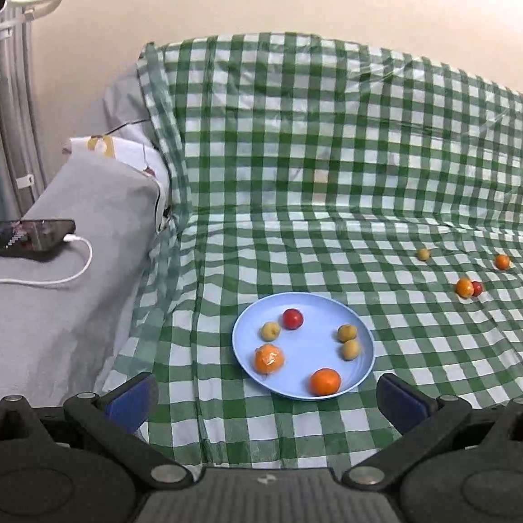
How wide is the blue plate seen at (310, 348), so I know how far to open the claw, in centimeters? The blue plate seen at (310, 348) is roughly 19.5cm across.
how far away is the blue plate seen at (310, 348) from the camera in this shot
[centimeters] The z-distance from the camera to the blue plate seen at (310, 348) is 46.5cm.
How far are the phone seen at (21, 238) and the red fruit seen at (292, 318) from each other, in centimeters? Measured point to point, the phone seen at (21, 238) and the red fruit seen at (292, 318) are 39.0cm apart.
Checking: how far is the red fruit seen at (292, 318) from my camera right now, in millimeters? The red fruit seen at (292, 318) is at a depth of 486mm.
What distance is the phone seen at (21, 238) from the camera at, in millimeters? The phone seen at (21, 238) has a depth from the camera of 332mm.
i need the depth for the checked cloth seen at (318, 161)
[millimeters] Measured from the camera, the checked cloth seen at (318, 161) is 734mm away.
